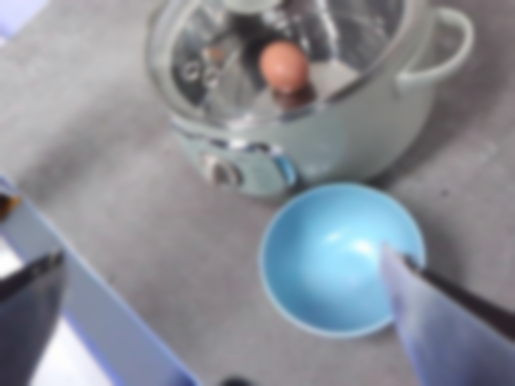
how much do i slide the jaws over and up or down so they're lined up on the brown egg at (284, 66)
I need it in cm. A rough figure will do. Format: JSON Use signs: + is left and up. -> {"left_cm": -5, "up_cm": 1}
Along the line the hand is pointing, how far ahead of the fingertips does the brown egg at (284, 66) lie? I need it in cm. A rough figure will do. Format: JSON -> {"value_cm": 31}
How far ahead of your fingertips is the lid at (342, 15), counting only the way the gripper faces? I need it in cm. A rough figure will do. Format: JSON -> {"value_cm": 36}
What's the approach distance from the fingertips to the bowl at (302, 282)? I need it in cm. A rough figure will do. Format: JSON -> {"value_cm": 21}
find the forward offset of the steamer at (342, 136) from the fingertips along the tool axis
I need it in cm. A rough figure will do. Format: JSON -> {"value_cm": 21}
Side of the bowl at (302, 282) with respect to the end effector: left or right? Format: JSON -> {"value": "right"}
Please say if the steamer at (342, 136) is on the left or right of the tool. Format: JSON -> {"value": "right"}
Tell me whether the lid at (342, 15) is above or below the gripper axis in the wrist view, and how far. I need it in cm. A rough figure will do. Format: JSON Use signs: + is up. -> {"up_cm": 6}
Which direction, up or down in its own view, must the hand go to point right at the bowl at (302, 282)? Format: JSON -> {"value": "down"}
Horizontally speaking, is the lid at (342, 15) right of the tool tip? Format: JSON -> {"value": true}
